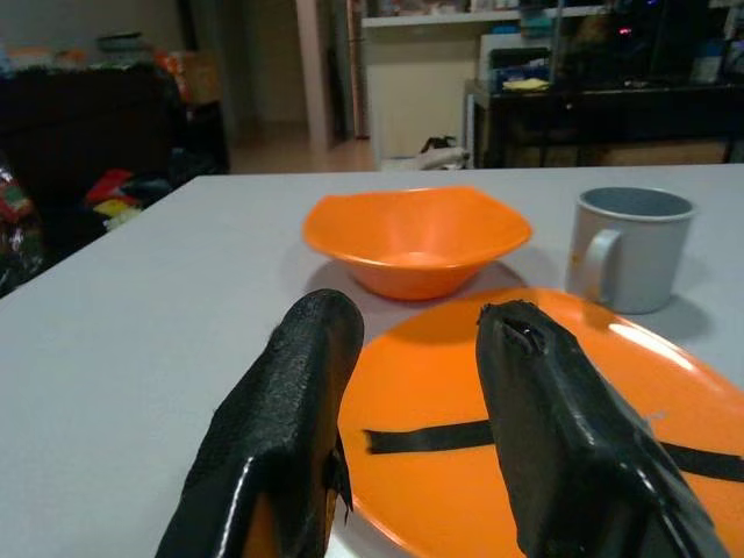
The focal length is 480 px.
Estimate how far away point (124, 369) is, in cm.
32.5
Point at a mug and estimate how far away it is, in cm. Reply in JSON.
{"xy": [629, 229], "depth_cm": 33.0}
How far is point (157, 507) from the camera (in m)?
0.225
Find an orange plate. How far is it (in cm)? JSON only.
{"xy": [412, 244], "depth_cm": 44.9}
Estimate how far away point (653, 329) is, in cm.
34.3
